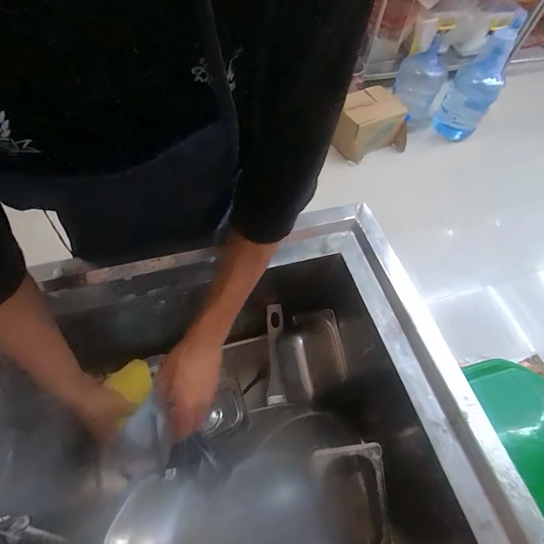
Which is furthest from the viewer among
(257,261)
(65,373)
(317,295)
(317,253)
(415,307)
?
(317,295)

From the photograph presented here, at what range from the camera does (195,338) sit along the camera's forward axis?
389mm

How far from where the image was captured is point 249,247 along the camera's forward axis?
0.36 metres

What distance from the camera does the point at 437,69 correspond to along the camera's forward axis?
1.93 metres

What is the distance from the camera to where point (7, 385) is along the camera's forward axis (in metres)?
0.41

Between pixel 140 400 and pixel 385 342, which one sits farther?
pixel 140 400

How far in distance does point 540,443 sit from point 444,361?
1.532 ft

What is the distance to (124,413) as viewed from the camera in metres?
0.52

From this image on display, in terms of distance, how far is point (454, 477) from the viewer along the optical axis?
0.38 m

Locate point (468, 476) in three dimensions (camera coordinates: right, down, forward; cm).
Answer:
(23.7, 24.6, 38.4)

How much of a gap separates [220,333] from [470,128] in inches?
102.77

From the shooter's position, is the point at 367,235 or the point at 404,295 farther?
the point at 367,235

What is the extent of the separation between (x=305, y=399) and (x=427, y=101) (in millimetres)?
2112

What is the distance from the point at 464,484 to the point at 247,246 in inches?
15.03

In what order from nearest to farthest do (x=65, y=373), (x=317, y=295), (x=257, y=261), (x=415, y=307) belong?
(x=257, y=261), (x=65, y=373), (x=415, y=307), (x=317, y=295)

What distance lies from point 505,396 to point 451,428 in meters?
0.43

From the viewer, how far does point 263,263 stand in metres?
0.38

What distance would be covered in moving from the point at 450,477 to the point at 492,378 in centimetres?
47.5

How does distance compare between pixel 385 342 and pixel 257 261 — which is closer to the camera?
pixel 257 261

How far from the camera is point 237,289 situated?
37.8 centimetres

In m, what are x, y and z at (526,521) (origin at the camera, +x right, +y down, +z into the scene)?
(0.280, 0.274, 0.350)

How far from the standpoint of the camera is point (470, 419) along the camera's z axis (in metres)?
0.41

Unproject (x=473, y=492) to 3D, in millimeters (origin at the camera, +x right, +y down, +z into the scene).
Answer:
(236, 258, 374)
